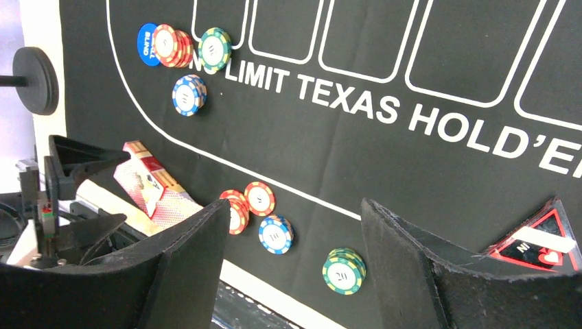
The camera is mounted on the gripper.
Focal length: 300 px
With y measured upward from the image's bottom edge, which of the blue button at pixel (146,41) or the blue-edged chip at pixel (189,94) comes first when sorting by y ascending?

the blue-edged chip

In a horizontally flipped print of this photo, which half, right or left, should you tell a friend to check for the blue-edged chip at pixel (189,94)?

right

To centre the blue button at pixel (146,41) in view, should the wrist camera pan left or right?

left

